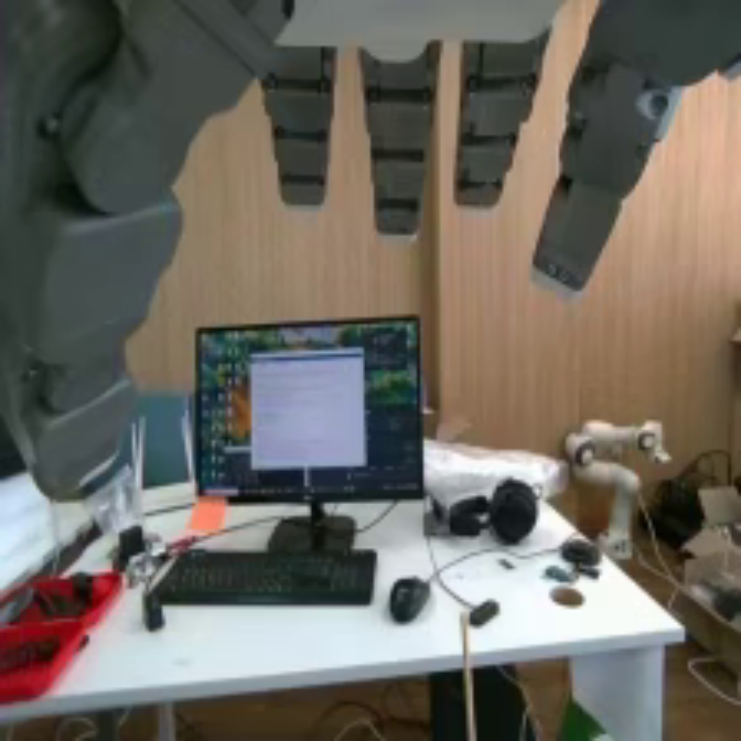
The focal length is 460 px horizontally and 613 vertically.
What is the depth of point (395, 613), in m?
0.802
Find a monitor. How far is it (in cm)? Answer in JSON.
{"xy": [315, 415], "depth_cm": 107.9}
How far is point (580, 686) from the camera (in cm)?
78.8
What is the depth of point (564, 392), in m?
2.743
